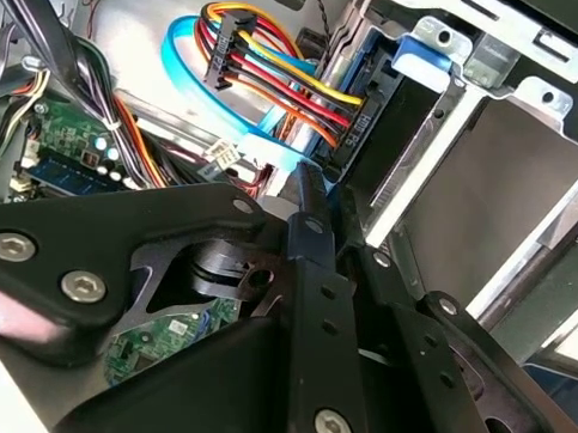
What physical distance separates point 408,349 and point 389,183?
0.08 m

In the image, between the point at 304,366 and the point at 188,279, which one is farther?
the point at 188,279

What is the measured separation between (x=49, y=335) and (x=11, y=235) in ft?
0.06

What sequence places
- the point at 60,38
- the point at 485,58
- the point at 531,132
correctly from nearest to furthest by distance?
1. the point at 485,58
2. the point at 60,38
3. the point at 531,132

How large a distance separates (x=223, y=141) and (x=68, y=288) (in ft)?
0.65

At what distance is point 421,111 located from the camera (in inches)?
5.92

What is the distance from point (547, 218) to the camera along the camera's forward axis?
0.484 feet

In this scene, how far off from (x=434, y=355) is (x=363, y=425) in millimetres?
30

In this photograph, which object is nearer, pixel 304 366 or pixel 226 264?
pixel 304 366

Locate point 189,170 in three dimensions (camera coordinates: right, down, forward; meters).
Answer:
(-0.056, -0.026, 0.266)

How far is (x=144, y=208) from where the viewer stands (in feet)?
0.31

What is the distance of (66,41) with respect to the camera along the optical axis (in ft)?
0.62

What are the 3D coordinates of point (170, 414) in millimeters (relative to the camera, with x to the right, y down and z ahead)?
(-16, 27, 64)

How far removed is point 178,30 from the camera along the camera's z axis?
6.43 inches

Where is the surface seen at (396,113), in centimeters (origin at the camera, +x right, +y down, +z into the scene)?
(3.4, -3.3, 15.1)

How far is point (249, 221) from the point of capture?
11.0cm

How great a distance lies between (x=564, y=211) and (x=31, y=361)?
0.485 ft

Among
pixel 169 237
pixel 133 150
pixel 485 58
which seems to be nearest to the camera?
pixel 169 237

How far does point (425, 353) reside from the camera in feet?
0.29

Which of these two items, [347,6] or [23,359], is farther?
[347,6]

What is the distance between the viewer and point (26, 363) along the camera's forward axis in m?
0.07

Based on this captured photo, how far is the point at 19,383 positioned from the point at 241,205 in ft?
0.20

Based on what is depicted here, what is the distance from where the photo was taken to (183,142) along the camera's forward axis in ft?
1.05
